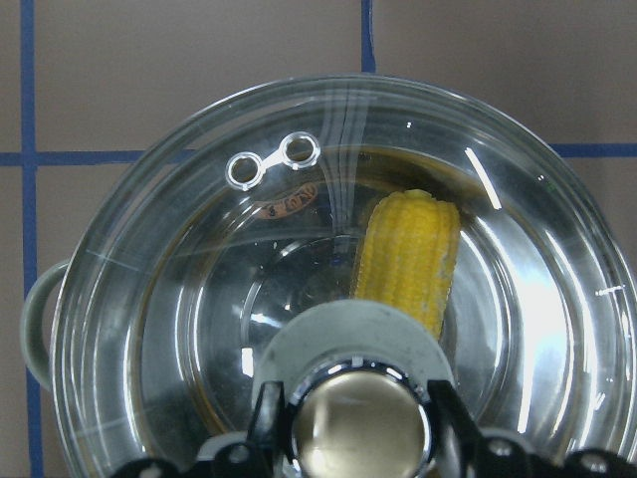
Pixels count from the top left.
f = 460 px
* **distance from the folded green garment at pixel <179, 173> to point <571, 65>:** Not in view.
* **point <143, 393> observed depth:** 22 centimetres.
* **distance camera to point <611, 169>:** 33 centimetres.
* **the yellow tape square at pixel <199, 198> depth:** Not in the image.
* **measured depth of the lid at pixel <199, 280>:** 24 centimetres.
